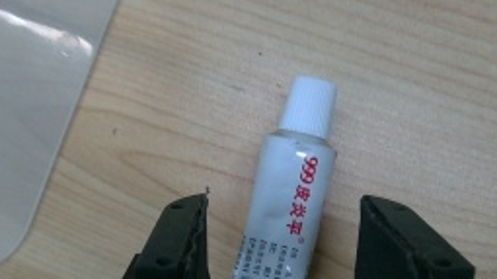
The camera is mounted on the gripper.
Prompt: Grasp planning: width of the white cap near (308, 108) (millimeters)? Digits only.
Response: 13

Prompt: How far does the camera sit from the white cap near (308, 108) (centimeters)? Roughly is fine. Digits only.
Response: 12

